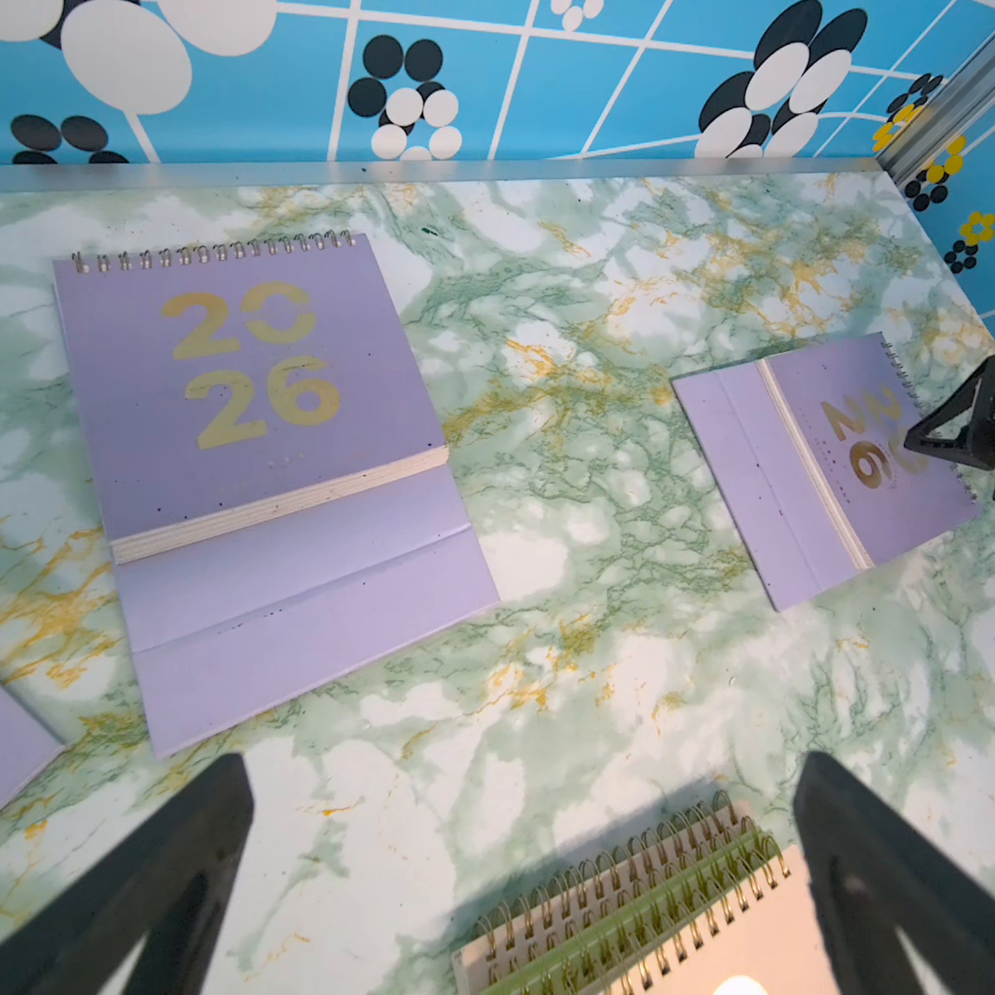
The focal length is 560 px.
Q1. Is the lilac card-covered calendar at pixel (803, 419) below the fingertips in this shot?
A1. No.

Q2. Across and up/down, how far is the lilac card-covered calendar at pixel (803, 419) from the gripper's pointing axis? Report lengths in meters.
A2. The gripper should go 0.213 m to the right and 0.067 m down.

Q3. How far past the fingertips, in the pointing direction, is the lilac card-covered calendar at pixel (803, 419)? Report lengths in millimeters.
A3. Estimated 315 mm.

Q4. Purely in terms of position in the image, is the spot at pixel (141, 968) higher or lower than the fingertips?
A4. The spot at pixel (141, 968) is lower in the image.

